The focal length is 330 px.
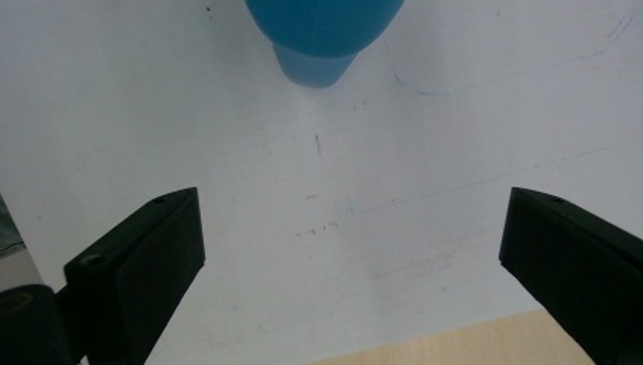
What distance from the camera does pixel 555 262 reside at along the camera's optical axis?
0.08m

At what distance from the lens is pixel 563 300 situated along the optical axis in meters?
0.08

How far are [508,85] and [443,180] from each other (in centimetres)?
8.3

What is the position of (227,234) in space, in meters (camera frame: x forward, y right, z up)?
(0.256, -0.073, -0.041)

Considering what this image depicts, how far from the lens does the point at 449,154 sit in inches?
9.83

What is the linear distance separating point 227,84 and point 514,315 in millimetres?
301

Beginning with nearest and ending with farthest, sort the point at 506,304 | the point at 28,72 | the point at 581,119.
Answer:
the point at 28,72, the point at 581,119, the point at 506,304

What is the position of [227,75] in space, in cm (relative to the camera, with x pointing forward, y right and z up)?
(23.1, -6.6, 7.5)

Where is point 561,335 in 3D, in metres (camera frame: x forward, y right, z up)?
(0.289, 0.211, -0.135)

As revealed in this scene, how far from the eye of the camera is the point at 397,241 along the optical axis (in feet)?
0.86

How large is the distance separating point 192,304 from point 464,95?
267 mm

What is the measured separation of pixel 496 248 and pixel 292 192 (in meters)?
0.17

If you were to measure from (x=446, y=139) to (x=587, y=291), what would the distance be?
0.19 metres

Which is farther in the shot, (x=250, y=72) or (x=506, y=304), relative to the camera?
(x=506, y=304)

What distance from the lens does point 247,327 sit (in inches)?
10.80

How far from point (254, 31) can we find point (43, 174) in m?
0.19

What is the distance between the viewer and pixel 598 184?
260 millimetres

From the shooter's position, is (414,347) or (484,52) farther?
(414,347)

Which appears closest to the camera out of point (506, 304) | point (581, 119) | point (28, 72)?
point (28, 72)

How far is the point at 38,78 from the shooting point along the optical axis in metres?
0.23

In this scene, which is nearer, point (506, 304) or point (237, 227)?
point (237, 227)

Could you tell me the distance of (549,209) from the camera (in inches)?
3.14

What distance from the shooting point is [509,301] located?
27.9 centimetres
